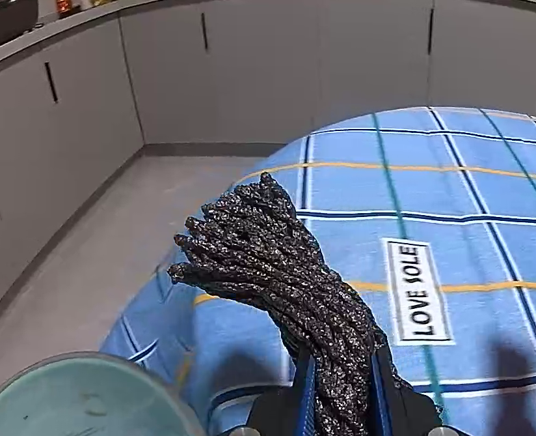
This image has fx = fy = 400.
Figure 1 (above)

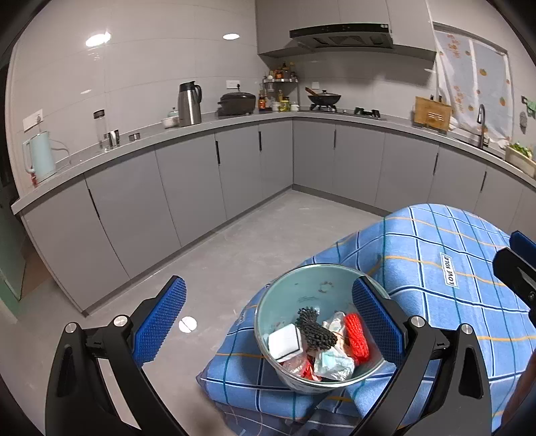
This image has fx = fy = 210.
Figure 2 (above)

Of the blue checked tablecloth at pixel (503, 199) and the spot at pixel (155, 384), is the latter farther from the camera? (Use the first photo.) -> No.
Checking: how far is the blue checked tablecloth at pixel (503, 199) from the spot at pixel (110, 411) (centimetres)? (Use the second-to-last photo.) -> Estimated: 39.5 centimeters.
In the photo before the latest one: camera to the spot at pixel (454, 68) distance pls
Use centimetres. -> Maybe 123.4 centimeters.
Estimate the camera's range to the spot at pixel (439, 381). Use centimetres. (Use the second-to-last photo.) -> Depth: 19.2 centimeters.
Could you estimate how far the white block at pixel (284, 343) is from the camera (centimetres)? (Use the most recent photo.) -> Around 31.2 centimeters.
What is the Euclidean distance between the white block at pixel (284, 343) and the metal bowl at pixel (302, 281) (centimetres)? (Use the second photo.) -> Best guess: 11.9 centimeters.
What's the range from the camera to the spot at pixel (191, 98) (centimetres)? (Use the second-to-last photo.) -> It's 164.5 centimeters away.
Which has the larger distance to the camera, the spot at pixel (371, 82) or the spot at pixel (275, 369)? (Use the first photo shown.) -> I'd go with the spot at pixel (371, 82).
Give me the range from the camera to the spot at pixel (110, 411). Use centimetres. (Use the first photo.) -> I'd say 28.6 centimeters.
